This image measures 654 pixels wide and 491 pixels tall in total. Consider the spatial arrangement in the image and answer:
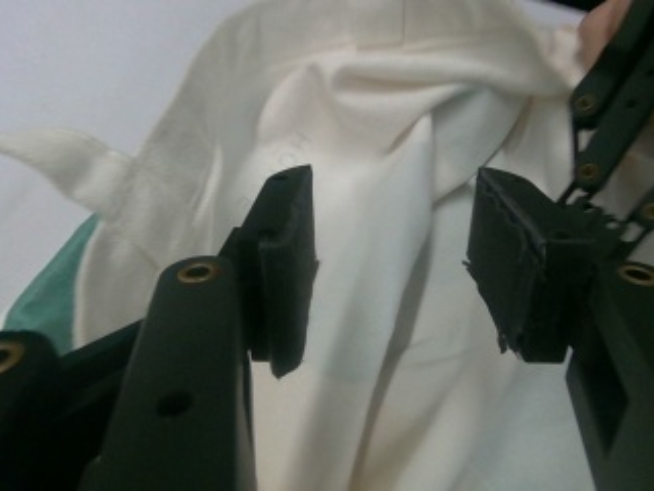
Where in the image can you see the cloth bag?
(360, 174)

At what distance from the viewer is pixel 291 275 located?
0.077m

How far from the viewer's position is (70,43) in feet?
0.947

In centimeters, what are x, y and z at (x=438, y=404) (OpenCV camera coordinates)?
(4.7, 6.7, 18.4)

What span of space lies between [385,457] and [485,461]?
41 mm

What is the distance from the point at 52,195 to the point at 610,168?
0.832 feet

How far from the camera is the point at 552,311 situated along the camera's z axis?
7.3 centimetres

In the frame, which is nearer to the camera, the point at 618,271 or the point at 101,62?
the point at 618,271

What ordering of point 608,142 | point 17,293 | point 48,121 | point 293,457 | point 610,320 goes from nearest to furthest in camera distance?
point 610,320, point 608,142, point 293,457, point 17,293, point 48,121

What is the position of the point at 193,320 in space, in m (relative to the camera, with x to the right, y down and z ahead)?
(-0.018, 0.010, 0.063)

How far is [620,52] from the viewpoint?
131 mm

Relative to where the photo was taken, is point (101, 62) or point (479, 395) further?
point (101, 62)

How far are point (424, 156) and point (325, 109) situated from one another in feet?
0.169

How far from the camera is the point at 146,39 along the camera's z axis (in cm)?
29.1

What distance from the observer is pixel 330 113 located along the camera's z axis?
20.8 centimetres

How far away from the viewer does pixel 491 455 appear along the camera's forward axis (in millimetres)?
176

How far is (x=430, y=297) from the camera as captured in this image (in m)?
0.201

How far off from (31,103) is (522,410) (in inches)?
12.02
